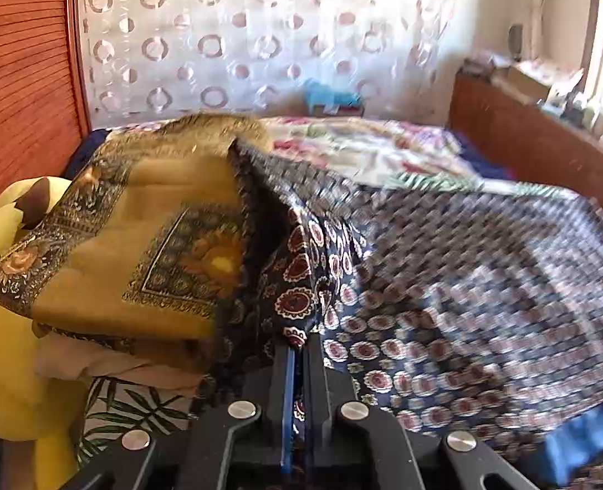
- camera range to the surface at column 51, row 244: 7.7 inches
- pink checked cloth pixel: no pink checked cloth in this image
- folded mustard-gold scarf pixel: column 130, row 265
- sensor-to-surface at column 269, row 37 distance: 64.4 inches
- navy patterned cloth position in the image: column 501, row 287
